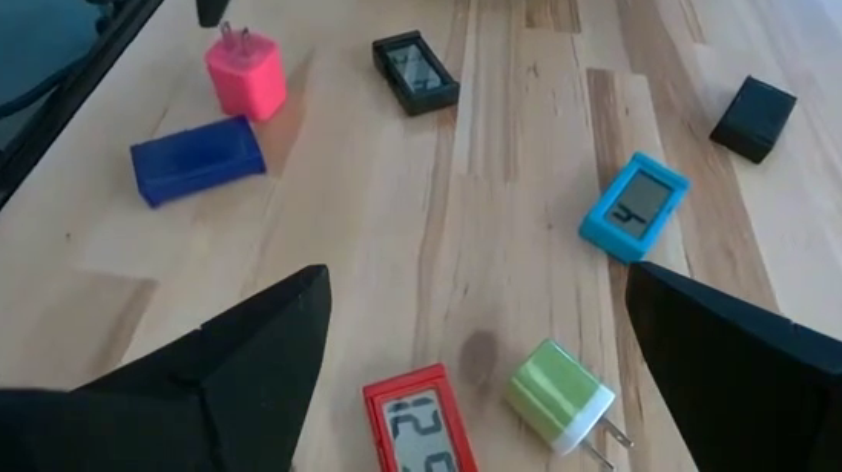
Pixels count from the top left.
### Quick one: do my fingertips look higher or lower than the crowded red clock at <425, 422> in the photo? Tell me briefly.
The fingertips are higher in the photo.

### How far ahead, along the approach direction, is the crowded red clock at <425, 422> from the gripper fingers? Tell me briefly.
Around 5.9 cm to go.

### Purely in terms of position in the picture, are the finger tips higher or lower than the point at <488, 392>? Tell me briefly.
In the picture, the finger tips appear higher than the point at <488, 392>.

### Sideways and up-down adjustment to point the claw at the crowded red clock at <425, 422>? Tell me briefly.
Roughly 1.8 cm to the left and 10.0 cm down.

